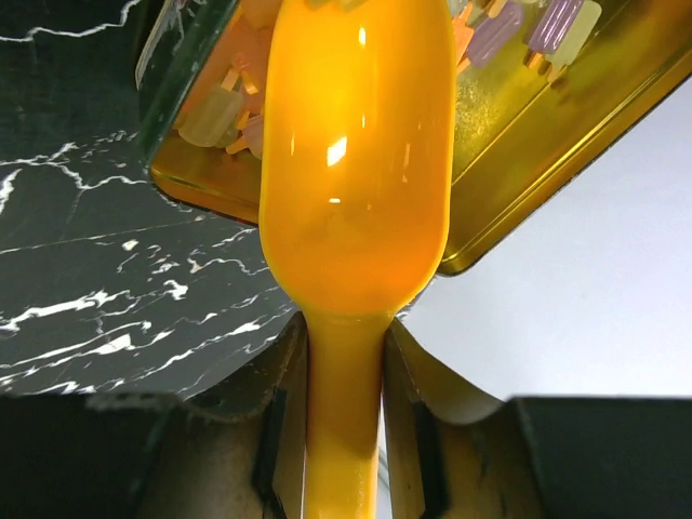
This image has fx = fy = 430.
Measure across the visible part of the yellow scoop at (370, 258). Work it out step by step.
True span ≈ 4.7 cm
Opposite edges: (265, 254), (438, 262)
Span in pixels = √((438 - 265)² + (262 - 254)²) = 173 px
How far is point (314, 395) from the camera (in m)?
0.11
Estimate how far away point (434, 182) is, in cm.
11.2
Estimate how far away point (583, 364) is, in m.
0.51
